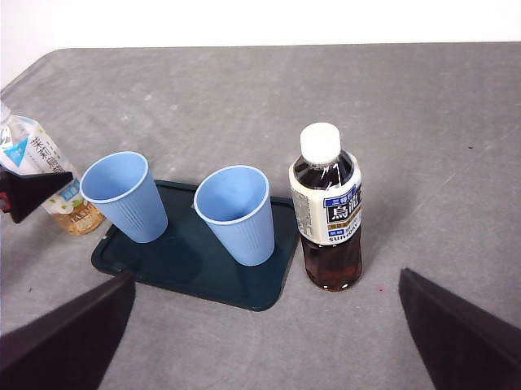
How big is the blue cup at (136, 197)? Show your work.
Real size ≈ 12.2 cm
Endpoints: (96, 161), (167, 225)
Size in pixels = √((167 − 96)² + (225 − 161)²) = 96 px
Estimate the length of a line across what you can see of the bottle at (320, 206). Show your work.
Real size ≈ 5.8 cm
Endpoints: (295, 207), (361, 206)
Size in pixels = √((361 − 295)² + (207 − 206)²) = 66 px
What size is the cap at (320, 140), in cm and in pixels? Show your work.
Real size ≈ 3.3 cm
Endpoints: (320, 123), (320, 163)
Size in pixels = 163 − 123 = 40 px
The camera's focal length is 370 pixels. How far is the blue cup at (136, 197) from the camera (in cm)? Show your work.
Depth = focal length × real size / size in pixels = 370 × 12.2 / 96 = 47.0 cm
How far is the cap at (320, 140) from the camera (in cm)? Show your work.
Depth = focal length × real size / size in pixels = 370 × 3.3 / 40 = 30.5 cm
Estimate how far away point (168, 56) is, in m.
0.848
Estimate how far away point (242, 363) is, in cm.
38.3
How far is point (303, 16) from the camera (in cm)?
74.0
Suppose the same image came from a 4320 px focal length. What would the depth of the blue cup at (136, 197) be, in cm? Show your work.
Depth = focal length × real size / size in pixels = 4320 × 12.2 / 96 = 549.0 cm
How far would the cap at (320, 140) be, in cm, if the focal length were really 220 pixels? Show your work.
Depth = focal length × real size / size in pixels = 220 × 3.3 / 40 = 18.1 cm
